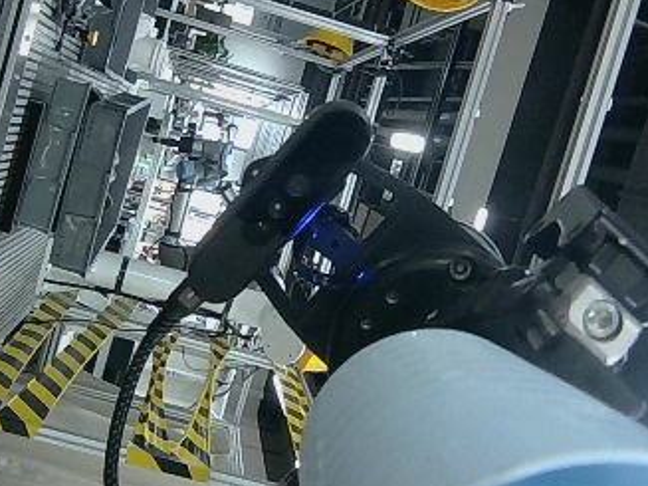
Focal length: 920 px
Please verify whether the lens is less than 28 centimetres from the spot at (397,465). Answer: yes
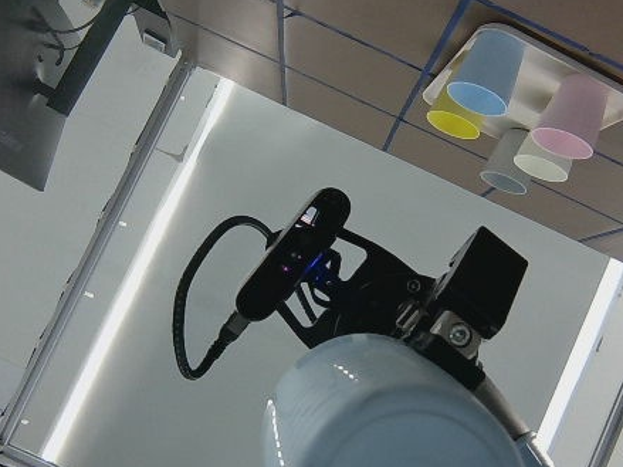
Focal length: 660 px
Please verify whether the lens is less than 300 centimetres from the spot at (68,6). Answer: yes
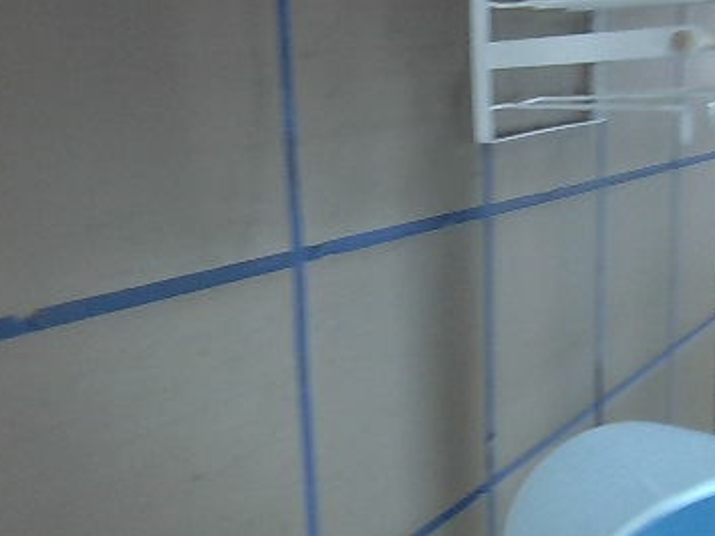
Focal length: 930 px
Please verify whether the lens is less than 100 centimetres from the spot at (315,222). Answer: yes
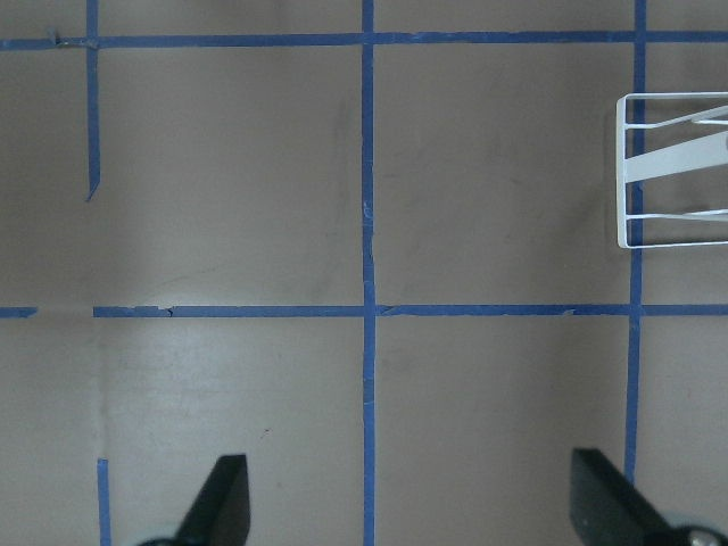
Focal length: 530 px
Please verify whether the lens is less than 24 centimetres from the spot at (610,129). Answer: no
